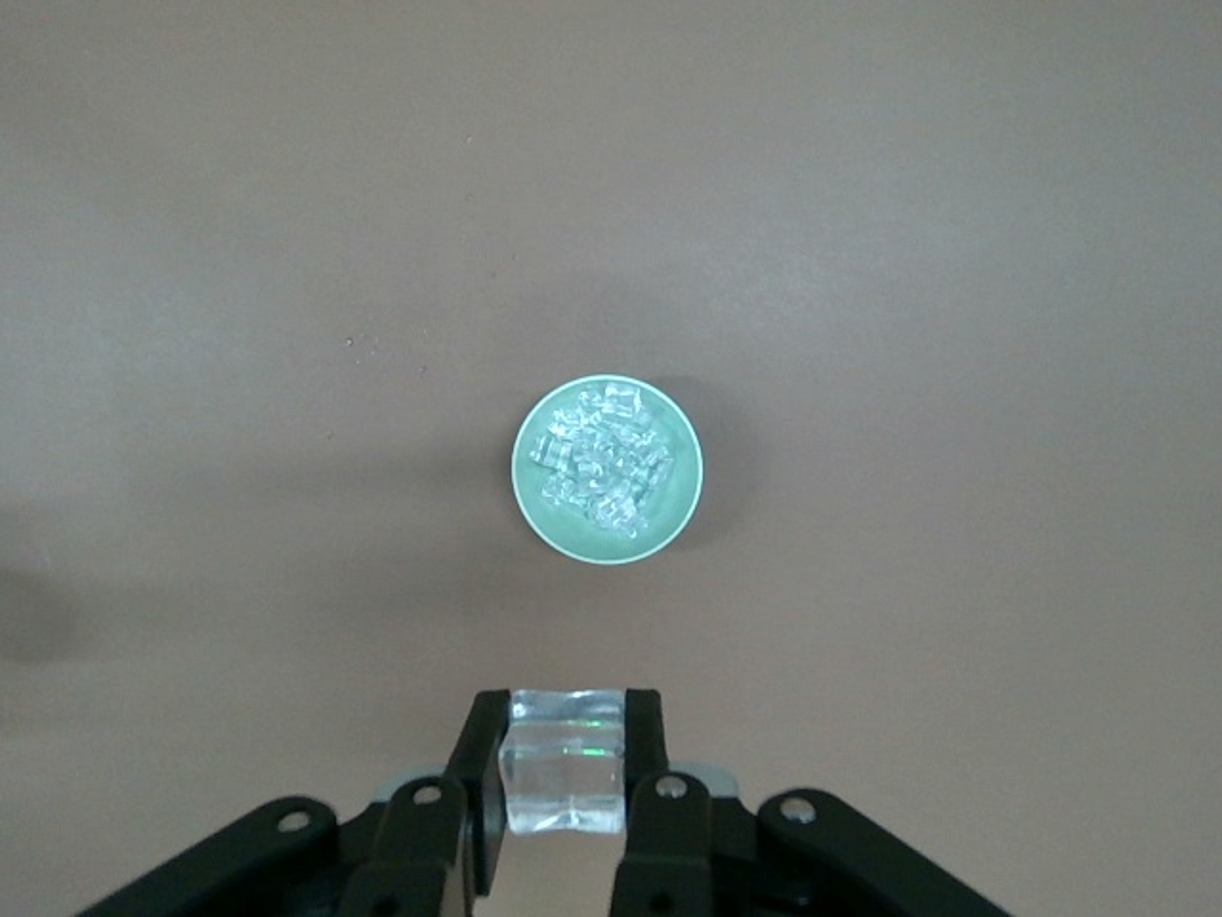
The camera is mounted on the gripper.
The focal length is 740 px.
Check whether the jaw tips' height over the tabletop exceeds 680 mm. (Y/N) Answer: N.
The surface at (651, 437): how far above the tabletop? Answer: It's 28 mm up.
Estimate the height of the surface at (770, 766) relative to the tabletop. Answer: It's 0 mm up.
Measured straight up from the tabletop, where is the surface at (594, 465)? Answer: It's 27 mm up.
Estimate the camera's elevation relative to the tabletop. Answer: The camera is at 564 mm.
